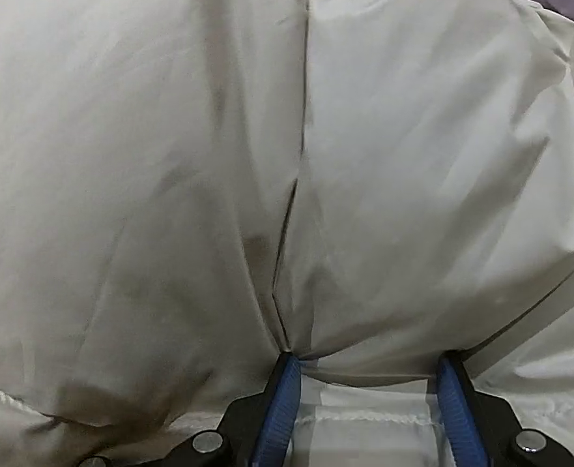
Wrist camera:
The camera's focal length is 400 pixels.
Can you measure the spot at pixel 564,322 to the spot at pixel 566,354? Give it in centimeters. Format: JSON
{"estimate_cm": 1.1}
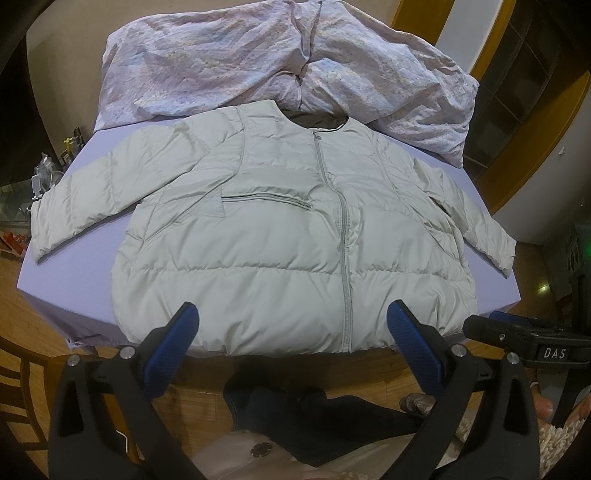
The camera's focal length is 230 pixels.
Can you measure the spot at pixel 136,80 to the spot at pixel 398,110? Give it in centimeters. Format: JSON
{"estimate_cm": 72.7}
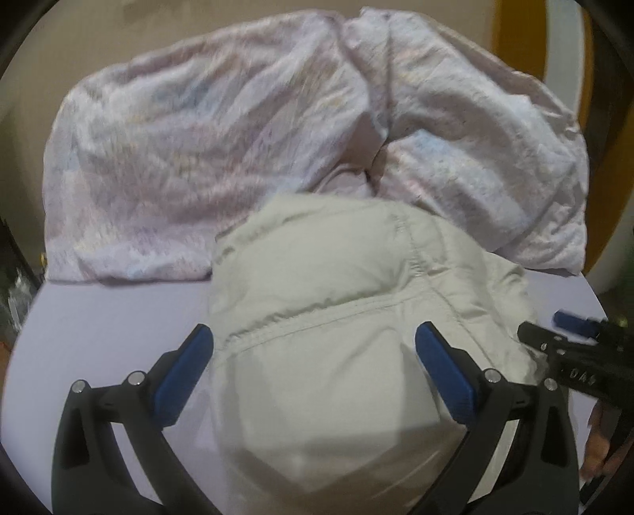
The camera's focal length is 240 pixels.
Can you measure the spot at pixel 500,377 to the spot at pixel 459,143? Give it in centimeters. Format: JSON
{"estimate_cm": 30.7}
